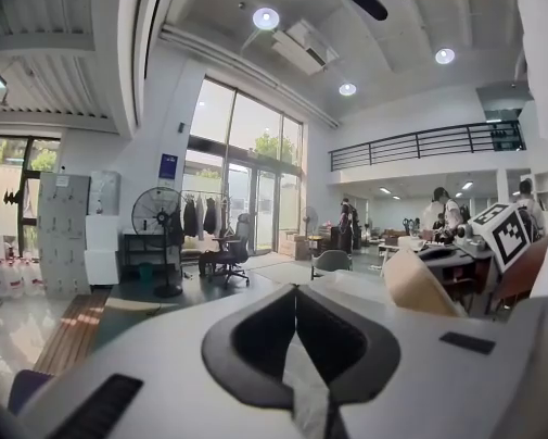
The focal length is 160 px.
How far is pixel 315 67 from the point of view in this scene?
3258 mm

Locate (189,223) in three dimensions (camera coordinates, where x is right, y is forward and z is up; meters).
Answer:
(-1.584, 2.947, -0.083)

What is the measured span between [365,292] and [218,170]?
364.0cm

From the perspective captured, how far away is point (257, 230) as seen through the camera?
4.36 meters

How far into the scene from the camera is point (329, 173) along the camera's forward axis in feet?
18.13

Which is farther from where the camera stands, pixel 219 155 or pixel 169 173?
pixel 219 155

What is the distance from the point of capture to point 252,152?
159.35 inches

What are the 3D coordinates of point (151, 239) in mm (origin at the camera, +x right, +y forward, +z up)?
(-2085, 2501, -360)

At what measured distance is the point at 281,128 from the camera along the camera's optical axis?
14.968 ft

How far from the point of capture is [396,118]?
3.61m

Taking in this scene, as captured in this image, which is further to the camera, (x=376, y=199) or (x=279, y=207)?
(x=376, y=199)

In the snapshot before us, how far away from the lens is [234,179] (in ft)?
12.81

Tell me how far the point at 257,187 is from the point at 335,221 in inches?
127.07

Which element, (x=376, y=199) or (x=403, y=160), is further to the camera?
(x=376, y=199)

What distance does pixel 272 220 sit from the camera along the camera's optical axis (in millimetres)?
4640

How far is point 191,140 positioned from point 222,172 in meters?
0.97

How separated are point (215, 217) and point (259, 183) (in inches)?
64.65

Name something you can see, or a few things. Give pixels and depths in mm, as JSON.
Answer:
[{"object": "container", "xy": [419, 285], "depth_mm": 121}]
